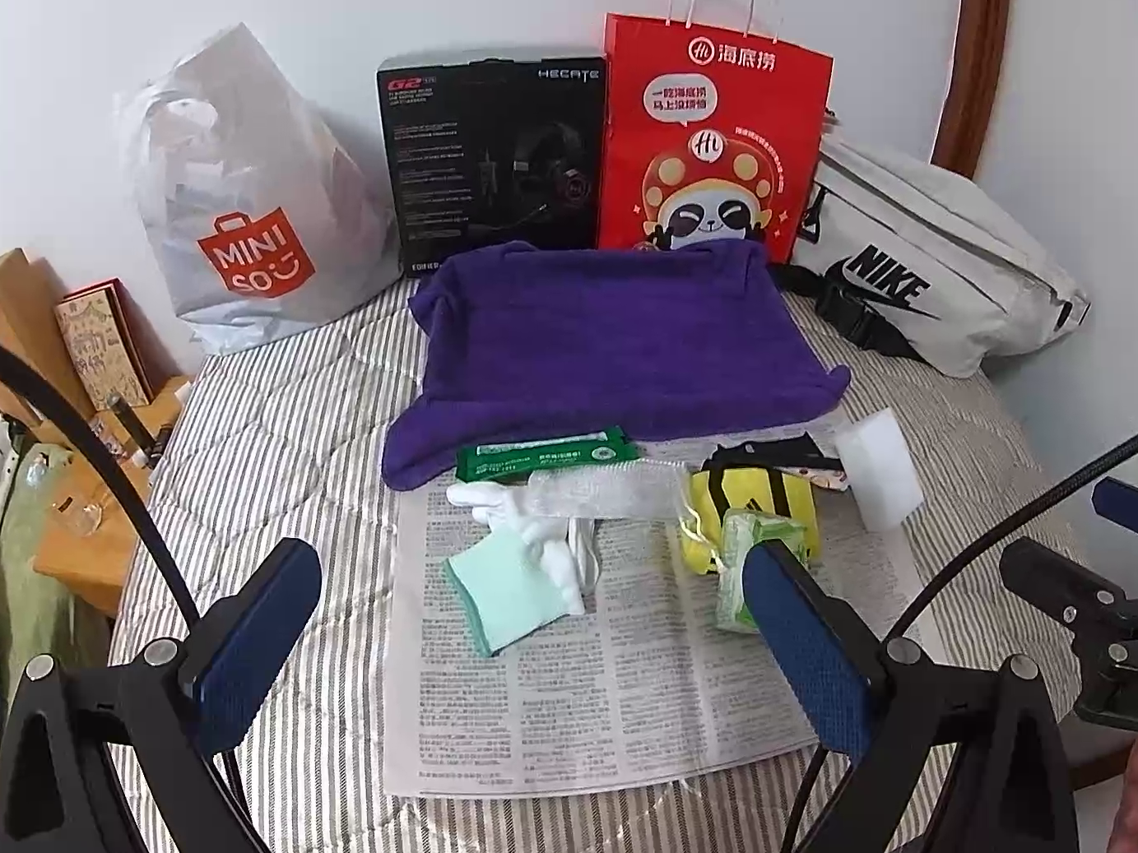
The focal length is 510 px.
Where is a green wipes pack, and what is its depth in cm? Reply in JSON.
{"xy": [598, 449], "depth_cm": 35.5}
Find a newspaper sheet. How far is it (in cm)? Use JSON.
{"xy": [625, 693], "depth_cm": 25.5}
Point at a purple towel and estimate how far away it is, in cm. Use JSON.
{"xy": [666, 345], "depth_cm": 45.5}
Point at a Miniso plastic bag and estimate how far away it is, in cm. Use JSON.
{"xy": [269, 234], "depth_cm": 36.8}
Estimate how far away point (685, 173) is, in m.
0.454
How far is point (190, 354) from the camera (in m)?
0.680
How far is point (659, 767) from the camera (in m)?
0.222
